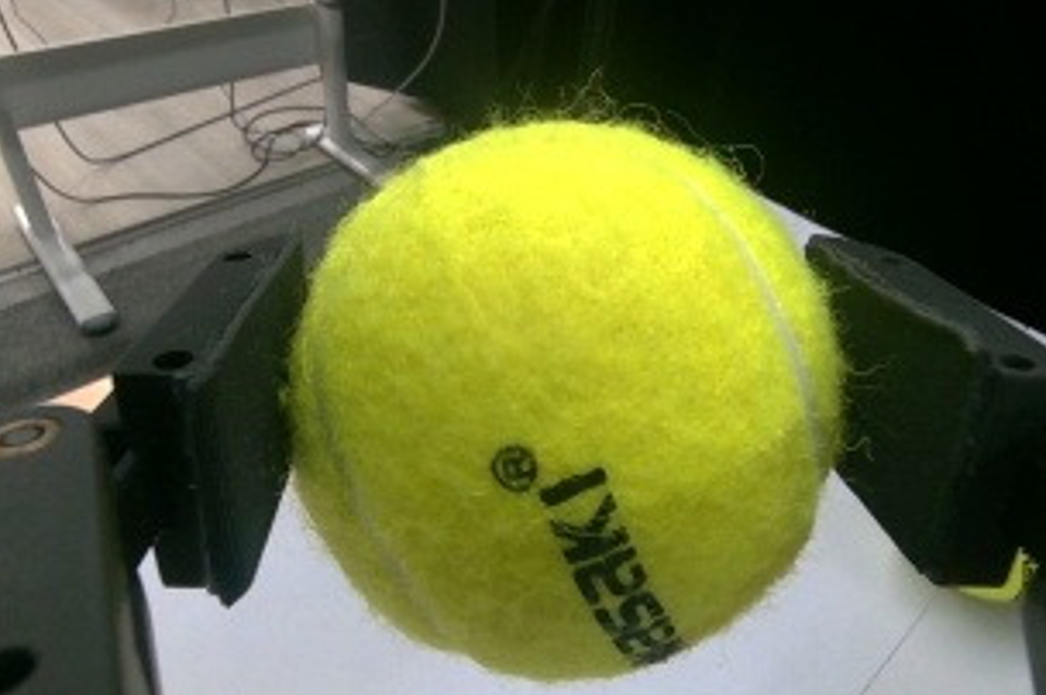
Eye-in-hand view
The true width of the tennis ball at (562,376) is 0.07 m.
